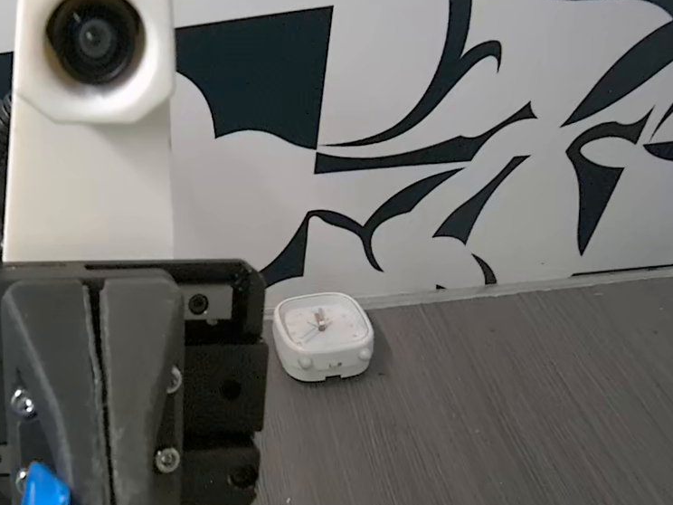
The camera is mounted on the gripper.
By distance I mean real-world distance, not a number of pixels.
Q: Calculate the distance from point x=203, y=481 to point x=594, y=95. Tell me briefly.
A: They're about 0.664 meters apart.
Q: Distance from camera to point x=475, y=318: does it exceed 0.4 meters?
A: yes
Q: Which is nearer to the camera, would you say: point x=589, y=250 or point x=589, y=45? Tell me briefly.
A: Point x=589, y=45 is closer to the camera.
